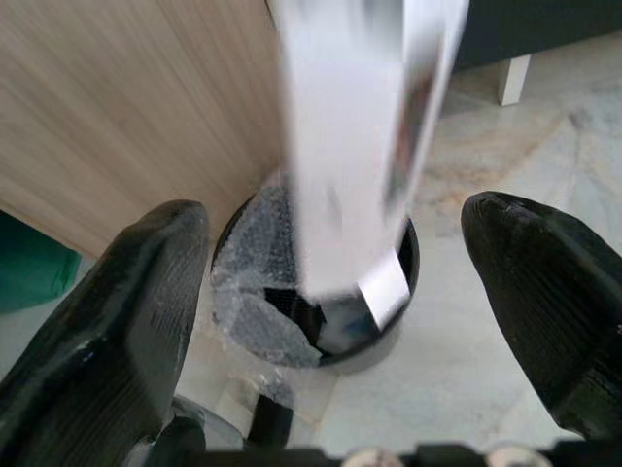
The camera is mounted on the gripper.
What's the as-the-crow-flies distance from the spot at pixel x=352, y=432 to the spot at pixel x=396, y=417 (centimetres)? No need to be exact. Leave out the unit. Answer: 8
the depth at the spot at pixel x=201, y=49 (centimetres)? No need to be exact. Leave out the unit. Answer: 45
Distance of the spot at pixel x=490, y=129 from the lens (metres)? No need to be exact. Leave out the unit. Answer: 0.88
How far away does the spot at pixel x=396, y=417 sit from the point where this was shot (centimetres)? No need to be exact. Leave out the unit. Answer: 65
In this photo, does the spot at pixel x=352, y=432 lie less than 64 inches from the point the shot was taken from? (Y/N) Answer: Y
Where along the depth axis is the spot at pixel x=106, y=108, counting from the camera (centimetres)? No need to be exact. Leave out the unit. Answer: 50
